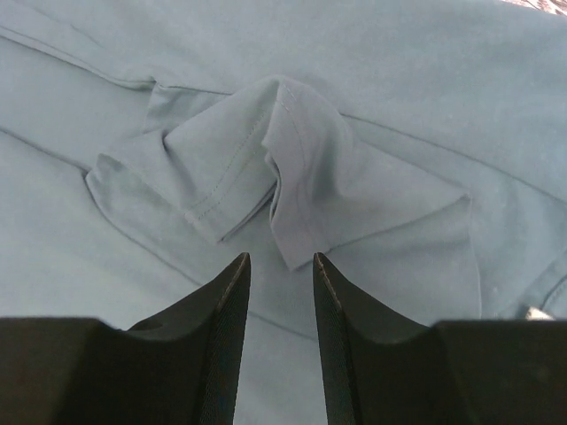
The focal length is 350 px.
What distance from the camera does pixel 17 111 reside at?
8.68 inches

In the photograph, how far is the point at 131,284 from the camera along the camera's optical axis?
0.689 ft

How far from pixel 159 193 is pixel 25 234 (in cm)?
10.5

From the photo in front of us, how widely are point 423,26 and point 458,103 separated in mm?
45

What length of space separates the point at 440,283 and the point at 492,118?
0.090 metres

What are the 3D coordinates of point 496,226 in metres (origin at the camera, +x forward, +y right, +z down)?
(0.178, 0.110, 0.005)

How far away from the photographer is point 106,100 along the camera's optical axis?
0.690 ft

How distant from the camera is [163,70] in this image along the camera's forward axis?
0.671 ft

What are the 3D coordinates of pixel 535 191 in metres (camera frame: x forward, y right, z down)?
(0.175, 0.128, -0.013)

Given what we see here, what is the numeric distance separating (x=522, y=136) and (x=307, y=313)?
145mm

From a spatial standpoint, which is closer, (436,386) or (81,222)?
(436,386)

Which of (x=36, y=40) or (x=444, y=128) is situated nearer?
(x=444, y=128)

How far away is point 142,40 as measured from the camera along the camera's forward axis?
20.6 cm

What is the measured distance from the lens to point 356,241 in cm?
18.9

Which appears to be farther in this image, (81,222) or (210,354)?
(81,222)

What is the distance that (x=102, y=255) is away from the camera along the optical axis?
0.213 m

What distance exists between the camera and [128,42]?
0.681 feet

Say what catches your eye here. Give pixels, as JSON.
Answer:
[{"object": "crumpled sleeve", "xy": [267, 169]}]
